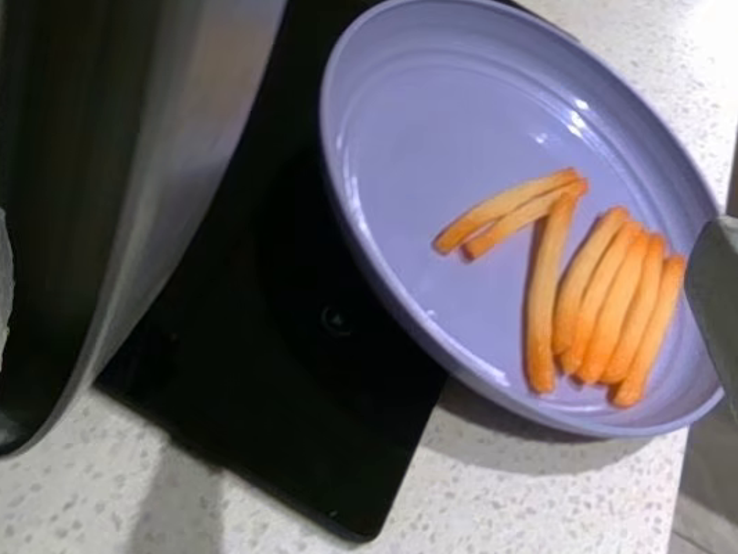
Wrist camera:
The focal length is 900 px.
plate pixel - (439, 126)
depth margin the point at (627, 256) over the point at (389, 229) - 53 millimeters
